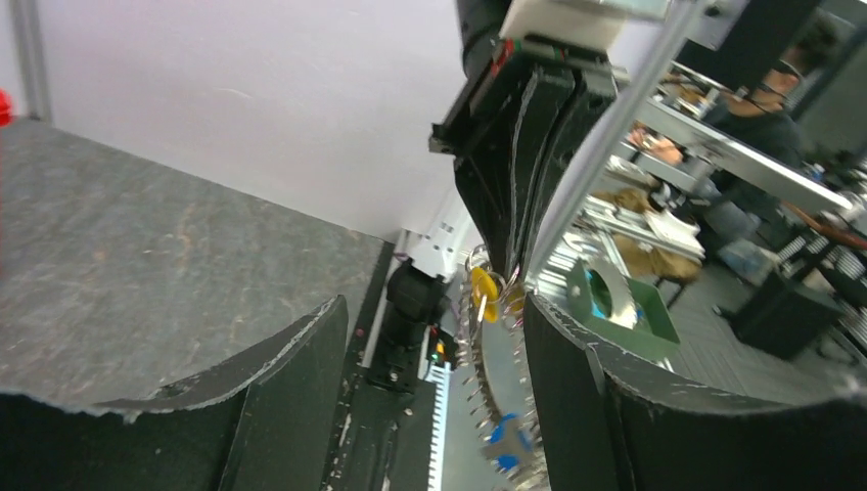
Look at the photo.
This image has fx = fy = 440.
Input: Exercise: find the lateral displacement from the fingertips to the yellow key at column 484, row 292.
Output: 0.028 m to the right, more or less.
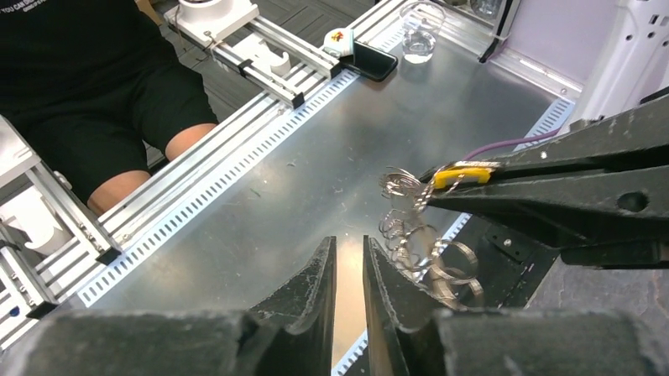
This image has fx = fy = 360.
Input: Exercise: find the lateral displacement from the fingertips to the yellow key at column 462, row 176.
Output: 0.046 m to the right, more or less.
